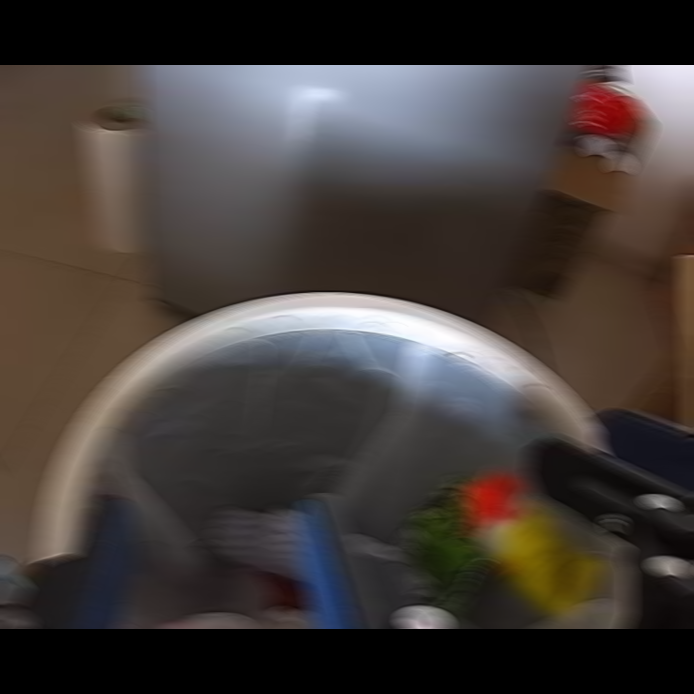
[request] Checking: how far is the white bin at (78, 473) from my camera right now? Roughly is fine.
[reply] 190 mm.
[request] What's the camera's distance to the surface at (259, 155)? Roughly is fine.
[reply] 632 mm.
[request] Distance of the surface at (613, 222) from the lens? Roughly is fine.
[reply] 1195 mm.
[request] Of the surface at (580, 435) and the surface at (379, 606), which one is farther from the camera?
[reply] The surface at (580, 435).
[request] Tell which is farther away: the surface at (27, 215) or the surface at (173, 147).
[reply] The surface at (27, 215).
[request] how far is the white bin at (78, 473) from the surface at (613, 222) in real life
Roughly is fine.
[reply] 1275 mm.
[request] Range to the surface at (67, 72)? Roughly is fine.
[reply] 1512 mm.
